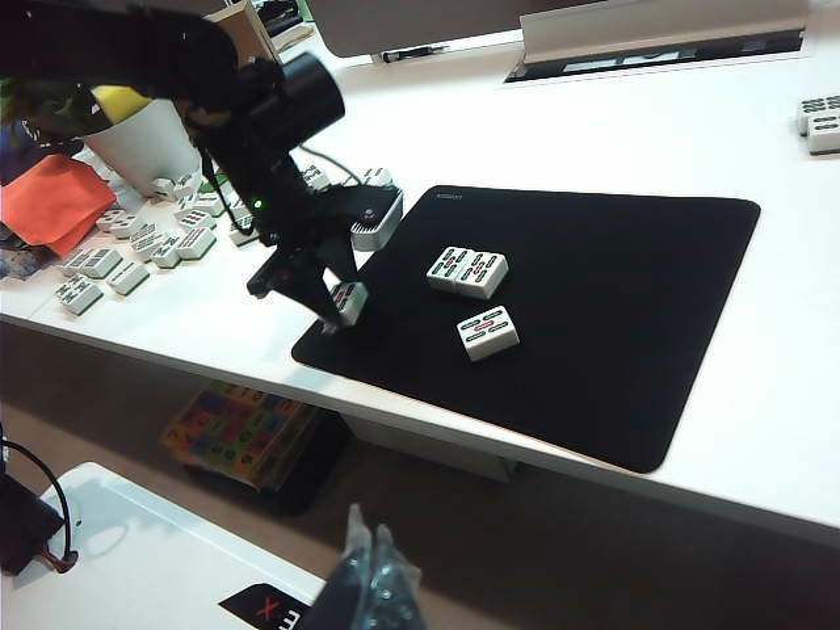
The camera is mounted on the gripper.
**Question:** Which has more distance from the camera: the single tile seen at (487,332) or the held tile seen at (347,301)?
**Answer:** held tile

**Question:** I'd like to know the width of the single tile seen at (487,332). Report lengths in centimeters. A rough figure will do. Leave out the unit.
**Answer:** 4

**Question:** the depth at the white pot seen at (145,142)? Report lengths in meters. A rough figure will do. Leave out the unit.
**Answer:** 0.98

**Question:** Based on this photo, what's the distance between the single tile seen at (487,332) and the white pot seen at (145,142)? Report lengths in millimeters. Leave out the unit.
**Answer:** 766

